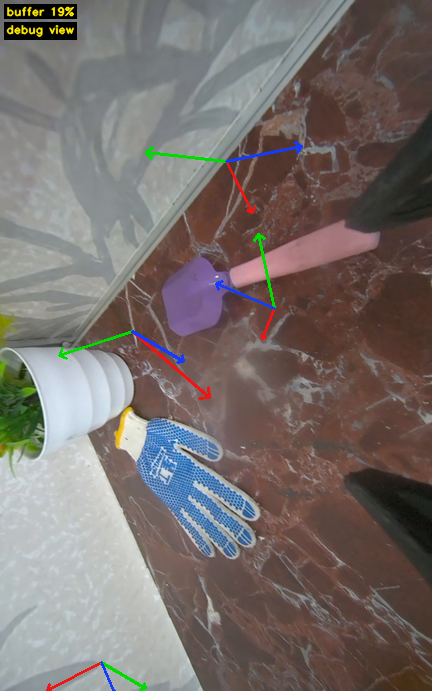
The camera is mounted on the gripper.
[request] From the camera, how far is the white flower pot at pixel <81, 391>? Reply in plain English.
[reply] About 0.273 meters from the camera.
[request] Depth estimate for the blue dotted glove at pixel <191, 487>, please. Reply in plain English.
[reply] About 0.307 meters from the camera.
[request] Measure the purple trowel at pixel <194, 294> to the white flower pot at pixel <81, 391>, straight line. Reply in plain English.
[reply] Roughly 0.162 meters in a straight line.
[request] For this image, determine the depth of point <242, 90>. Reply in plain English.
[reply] Somewhere near 0.245 meters.
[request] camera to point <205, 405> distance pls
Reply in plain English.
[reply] Roughly 0.282 meters from the viewpoint.
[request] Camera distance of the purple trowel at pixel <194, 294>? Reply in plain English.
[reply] Its depth is about 0.239 meters.
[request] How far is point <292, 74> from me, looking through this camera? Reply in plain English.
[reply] Roughly 0.190 meters.
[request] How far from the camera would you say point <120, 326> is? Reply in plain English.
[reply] About 0.344 meters.
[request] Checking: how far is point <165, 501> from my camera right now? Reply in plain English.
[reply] It's 0.335 meters away.
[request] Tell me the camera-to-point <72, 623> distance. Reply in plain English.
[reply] Roughly 0.341 meters from the viewpoint.
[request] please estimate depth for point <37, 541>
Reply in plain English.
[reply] Roughly 0.360 meters.
